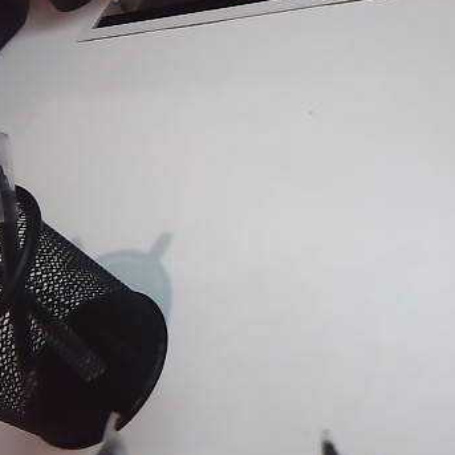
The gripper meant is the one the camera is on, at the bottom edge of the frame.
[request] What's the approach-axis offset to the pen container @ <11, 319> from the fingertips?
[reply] 10.8 cm
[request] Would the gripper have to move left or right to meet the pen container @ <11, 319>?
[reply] Left
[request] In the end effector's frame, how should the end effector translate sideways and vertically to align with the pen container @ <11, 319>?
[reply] Left by 9.2 cm; down by 6.9 cm
